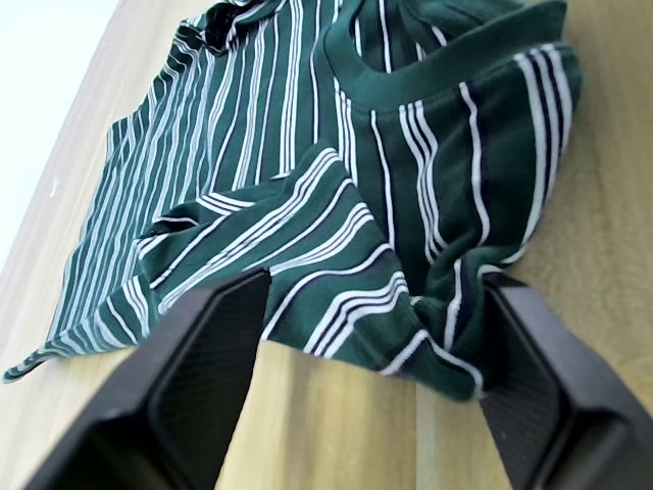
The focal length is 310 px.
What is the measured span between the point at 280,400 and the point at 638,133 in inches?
6.05

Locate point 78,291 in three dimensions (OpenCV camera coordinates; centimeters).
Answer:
(-24.9, 2.9, 30.0)

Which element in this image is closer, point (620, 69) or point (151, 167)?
point (620, 69)

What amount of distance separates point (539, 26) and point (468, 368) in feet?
0.347

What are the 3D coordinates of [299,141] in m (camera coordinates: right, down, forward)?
(-0.019, -0.064, 0.164)

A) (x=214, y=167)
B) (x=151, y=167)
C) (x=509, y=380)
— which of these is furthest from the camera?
(x=151, y=167)

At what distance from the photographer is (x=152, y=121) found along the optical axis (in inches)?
13.18

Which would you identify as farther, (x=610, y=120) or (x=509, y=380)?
(x=610, y=120)

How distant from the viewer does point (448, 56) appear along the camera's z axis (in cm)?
10.9

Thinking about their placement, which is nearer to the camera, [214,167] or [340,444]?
[340,444]

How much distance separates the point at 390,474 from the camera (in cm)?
9.9

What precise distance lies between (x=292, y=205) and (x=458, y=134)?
72mm

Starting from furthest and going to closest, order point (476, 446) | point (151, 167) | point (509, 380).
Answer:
point (151, 167) → point (476, 446) → point (509, 380)

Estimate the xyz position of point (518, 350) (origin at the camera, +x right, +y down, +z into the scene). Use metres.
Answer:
(0.037, 0.018, 0.062)

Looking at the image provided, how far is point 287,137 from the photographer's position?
0.564 feet

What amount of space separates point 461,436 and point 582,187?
8.2 cm

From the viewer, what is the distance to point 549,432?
5.2 cm

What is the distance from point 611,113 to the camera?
0.094 metres

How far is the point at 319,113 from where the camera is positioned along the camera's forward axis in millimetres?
159

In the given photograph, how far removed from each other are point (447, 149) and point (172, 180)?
229 millimetres

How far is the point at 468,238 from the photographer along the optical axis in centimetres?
8.9

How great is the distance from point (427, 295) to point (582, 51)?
0.327 feet

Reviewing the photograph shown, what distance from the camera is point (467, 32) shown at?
0.109m
